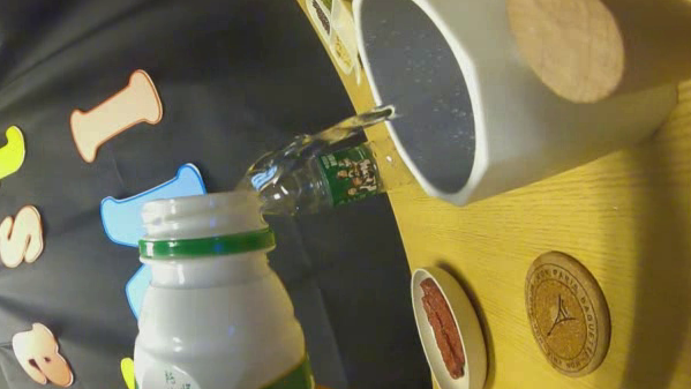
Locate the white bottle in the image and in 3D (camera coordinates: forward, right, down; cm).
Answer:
[225, 386], at (7.7, -2.7, 5.3)

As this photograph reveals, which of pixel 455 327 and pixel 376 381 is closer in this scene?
pixel 455 327

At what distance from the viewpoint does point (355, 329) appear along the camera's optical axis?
743mm

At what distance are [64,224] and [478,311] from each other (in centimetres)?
96.1

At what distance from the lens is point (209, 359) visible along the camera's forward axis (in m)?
0.078

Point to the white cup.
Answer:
(482, 80)

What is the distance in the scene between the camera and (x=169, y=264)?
0.085m

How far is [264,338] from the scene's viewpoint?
0.087 m

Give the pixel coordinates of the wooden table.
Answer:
(644, 189)

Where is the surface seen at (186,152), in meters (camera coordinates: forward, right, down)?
(0.789, -0.349, -0.114)

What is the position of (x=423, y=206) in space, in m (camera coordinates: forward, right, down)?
(0.431, 0.091, 0.013)

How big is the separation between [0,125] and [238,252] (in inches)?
49.03

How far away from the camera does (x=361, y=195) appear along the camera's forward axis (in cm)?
36.7

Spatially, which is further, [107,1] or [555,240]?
[107,1]

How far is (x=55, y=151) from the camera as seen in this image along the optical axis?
2.582 feet

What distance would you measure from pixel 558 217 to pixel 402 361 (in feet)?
2.266

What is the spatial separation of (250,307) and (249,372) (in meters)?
0.019

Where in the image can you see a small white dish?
(450, 334)

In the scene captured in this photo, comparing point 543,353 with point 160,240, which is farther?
point 543,353

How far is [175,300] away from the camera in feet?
0.273

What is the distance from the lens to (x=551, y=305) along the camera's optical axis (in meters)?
0.179

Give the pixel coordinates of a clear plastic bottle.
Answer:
(315, 173)

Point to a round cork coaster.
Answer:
(566,313)
